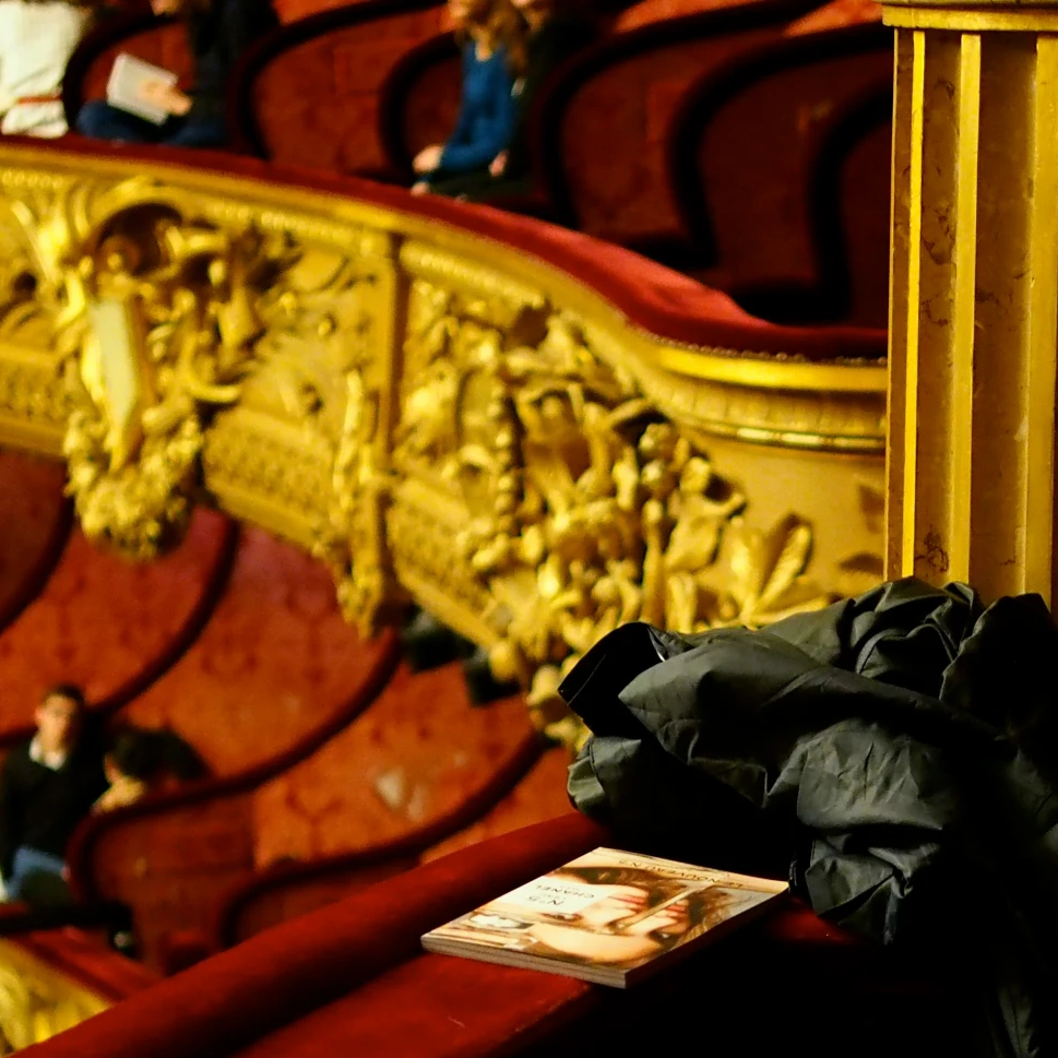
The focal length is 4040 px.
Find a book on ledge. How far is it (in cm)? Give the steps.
Location: (605, 916)
Edge pixels: (425, 942), (787, 889)
Span in the image = sqrt((787 - 425)**2 + (942 - 889)**2) = 366 px
Real span ~ 29.1 cm
Distance = focal length * real span / span in the image = 4040 * 29.1 / 366 = 321.2 cm
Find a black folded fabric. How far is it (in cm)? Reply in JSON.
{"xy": [995, 868], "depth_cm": 330.0}
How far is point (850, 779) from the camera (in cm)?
335.9
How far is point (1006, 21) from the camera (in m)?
3.477
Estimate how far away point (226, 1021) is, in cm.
297.8
